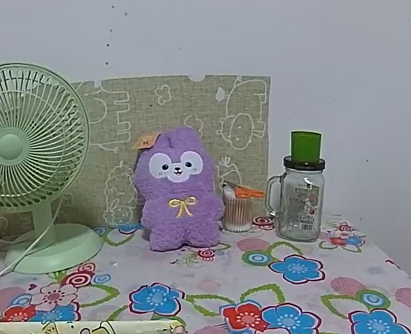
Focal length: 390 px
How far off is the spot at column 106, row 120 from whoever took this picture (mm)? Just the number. 720
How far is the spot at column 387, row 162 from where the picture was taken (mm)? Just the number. 815
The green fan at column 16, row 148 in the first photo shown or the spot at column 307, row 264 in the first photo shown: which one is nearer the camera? green fan at column 16, row 148 in the first photo shown
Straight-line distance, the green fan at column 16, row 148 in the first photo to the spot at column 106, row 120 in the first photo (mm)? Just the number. 258
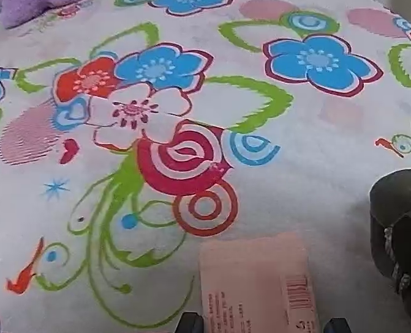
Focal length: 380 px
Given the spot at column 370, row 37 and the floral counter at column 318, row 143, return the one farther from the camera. spot at column 370, row 37
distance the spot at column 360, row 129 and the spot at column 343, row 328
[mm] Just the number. 130
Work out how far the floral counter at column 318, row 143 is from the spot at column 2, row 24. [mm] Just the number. 446
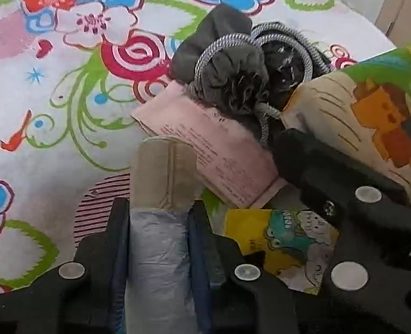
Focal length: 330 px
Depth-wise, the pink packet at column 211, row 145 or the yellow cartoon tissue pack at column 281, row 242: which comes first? yellow cartoon tissue pack
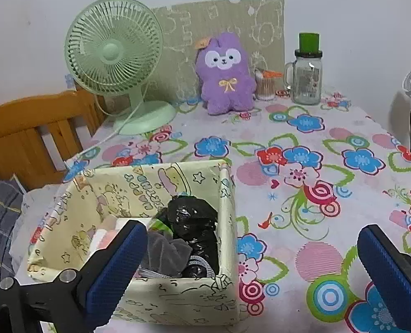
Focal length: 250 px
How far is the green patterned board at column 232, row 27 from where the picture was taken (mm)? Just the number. 624
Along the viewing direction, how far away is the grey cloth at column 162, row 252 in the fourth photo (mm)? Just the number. 214
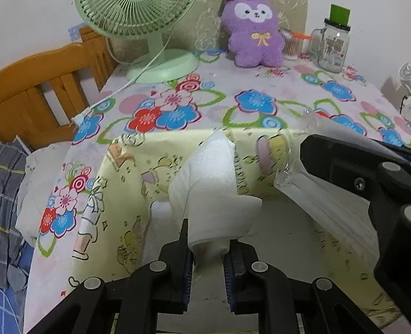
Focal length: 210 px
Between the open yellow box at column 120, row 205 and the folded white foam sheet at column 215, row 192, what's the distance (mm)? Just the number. 88
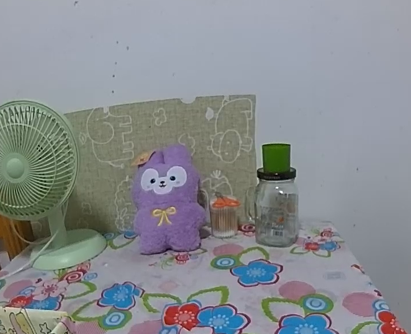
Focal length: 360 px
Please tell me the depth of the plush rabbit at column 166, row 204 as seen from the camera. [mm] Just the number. 661
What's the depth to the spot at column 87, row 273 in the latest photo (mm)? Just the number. 600
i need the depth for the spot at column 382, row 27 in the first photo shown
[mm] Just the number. 753
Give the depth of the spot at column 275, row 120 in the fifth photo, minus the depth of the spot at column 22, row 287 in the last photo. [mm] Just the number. -248
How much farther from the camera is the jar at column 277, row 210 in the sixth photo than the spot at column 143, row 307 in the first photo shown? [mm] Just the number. 164
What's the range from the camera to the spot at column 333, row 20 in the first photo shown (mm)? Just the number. 738
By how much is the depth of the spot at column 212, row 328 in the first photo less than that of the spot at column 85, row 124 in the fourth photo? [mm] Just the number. 349
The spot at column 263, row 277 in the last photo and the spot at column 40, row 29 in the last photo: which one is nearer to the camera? spot at column 263, row 277 in the last photo
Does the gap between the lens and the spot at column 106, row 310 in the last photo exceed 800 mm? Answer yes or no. No
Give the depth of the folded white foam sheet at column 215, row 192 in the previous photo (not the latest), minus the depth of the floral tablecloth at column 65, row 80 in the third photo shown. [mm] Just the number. -97
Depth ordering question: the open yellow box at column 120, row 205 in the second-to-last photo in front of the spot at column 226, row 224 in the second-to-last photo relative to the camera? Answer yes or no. No
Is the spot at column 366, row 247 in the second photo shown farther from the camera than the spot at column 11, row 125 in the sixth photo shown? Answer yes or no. No
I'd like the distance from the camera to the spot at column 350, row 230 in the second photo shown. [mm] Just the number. 154
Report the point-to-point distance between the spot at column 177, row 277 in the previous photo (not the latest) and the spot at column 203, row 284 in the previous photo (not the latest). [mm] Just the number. 112
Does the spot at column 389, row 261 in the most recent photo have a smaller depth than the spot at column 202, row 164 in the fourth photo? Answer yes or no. No
